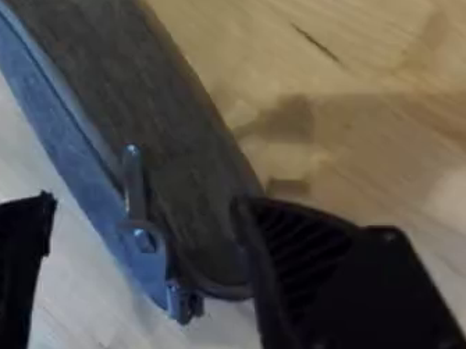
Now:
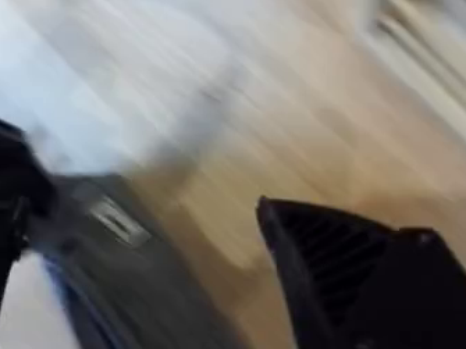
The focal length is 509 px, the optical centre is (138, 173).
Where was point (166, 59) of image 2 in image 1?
out of view
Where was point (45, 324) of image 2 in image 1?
out of view
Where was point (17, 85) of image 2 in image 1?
out of view
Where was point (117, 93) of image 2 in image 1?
out of view
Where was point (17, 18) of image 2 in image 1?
out of view
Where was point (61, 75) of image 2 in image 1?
out of view
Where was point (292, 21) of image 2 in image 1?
out of view
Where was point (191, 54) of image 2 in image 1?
out of view
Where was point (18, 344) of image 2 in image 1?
out of view
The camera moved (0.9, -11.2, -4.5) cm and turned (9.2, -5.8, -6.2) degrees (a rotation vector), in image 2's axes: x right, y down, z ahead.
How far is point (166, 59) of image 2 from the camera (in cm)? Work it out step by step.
In image 1: out of view, so can't triangulate
Depth by eye ≈ 36.7 cm
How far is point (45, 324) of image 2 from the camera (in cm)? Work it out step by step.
In image 1: out of view, so can't triangulate
Depth by eye ≈ 37.7 cm
